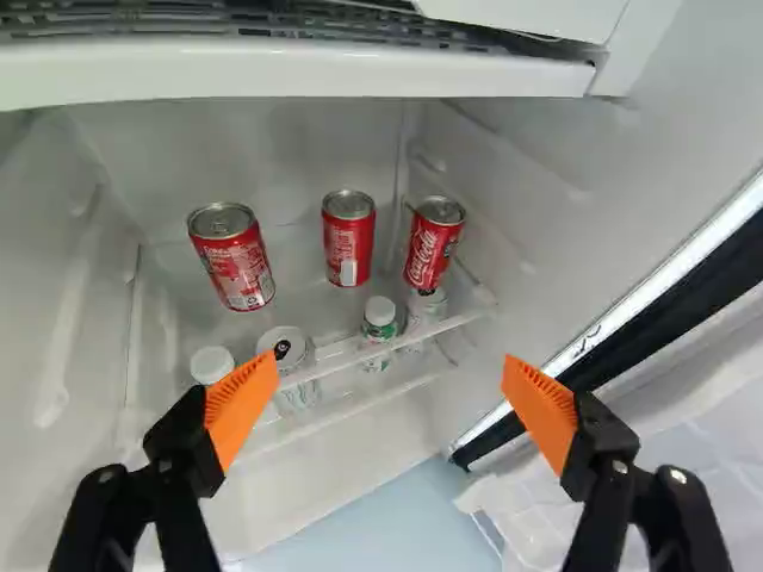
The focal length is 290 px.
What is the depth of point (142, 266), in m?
0.345
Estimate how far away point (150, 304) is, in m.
0.339
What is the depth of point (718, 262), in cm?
18.5
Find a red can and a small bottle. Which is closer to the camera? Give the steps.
Red can: pixel (223, 229), depth ≈ 24.6 cm
Small bottle: pixel (379, 327), depth ≈ 38.6 cm
Depths: 24.6 < 38.6
Closer to the camera: red can
